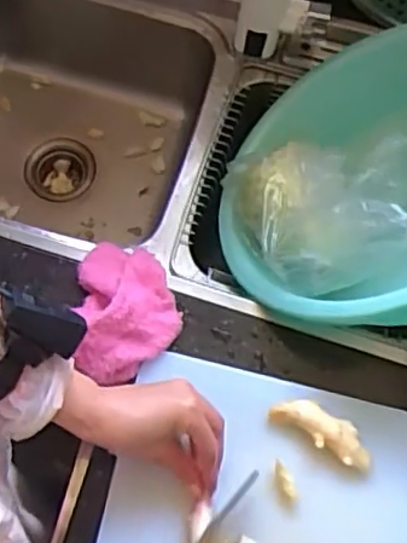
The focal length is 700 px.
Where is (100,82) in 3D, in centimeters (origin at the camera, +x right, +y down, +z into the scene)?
(-15.9, -29.1, 105.1)

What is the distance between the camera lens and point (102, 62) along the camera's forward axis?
3.340ft

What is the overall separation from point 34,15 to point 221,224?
43.0cm

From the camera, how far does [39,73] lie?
106.5 centimetres

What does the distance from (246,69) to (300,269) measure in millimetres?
318

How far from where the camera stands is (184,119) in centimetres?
105.9

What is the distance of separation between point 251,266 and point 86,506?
0.299 m

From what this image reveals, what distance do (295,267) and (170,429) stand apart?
0.221m

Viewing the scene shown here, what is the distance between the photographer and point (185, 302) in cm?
75.5

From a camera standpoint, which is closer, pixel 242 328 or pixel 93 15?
pixel 242 328

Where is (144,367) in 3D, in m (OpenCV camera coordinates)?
(-0.060, 0.094, 0.720)

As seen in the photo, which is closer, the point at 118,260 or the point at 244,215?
the point at 118,260

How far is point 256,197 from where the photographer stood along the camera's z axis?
80.5 centimetres

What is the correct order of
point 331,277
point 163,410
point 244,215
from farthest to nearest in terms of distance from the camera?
point 244,215
point 331,277
point 163,410

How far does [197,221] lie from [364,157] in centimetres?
20.5

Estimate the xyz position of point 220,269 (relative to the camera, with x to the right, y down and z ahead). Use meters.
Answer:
(0.019, -0.004, 0.826)

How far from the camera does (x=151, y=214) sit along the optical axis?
1.033 m

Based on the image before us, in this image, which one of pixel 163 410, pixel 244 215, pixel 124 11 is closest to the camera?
pixel 163 410

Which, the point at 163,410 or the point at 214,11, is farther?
the point at 214,11

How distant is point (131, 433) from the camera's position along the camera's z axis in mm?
619

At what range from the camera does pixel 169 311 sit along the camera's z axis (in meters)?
0.732

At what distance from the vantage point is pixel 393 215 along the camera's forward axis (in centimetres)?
64.1

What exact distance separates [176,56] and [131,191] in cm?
20.9
